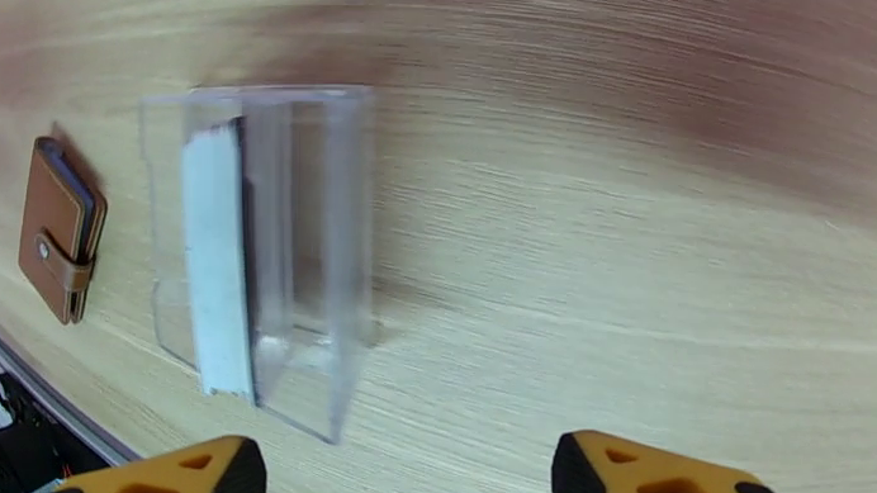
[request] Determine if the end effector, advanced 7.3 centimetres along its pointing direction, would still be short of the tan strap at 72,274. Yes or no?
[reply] Yes.
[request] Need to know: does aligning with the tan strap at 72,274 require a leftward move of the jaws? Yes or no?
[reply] Yes.
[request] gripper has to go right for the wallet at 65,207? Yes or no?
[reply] No.
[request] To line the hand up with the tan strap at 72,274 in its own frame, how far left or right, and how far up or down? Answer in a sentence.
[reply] The in-plane displacement from the gripper axis to the tan strap at 72,274 amounts to 7.7 inches left and 3.1 inches down.
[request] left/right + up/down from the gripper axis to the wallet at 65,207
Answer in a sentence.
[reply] To line the gripper up with the wallet at 65,207 in its own frame, it should move 7.7 inches left and 1.6 inches down.
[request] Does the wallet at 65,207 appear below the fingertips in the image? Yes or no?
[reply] No.
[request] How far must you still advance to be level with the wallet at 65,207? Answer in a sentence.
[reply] For the fingertips to be even with the wallet at 65,207, the arm must advance 6.8 inches.
